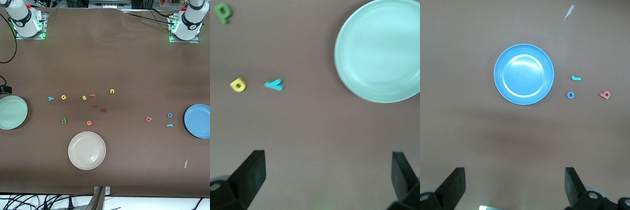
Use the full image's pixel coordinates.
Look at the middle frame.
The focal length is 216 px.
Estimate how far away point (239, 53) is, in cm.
41.7
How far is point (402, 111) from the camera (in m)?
0.466
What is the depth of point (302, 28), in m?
0.399
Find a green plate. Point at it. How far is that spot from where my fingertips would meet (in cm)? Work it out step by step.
Where the fingertips would meet: at (330, 156), depth ≈ 16.4 cm
Green plate: at (389, 50), depth ≈ 41.1 cm
Ahead = object depth - fingertip depth = 41.1 - 16.4 = 24.7 cm
Right of the fingertips ≈ 9.7 cm
Down from the fingertips ≈ -11.3 cm
Straight-line distance = sqrt(ahead^2 + right^2 + down^2) = sqrt(24.7^2 + 9.7^2 + (-11.3)^2) = 28.8 cm
